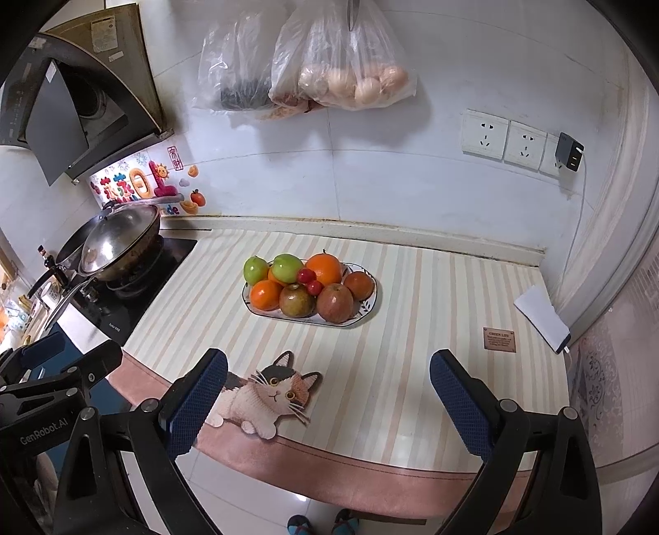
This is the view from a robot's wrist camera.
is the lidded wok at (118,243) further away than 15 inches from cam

Yes.

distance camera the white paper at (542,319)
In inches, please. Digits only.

15.4

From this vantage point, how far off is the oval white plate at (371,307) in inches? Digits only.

18.0

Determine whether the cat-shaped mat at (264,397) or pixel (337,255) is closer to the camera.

cat-shaped mat at (264,397)

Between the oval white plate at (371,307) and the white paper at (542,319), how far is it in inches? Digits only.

15.0

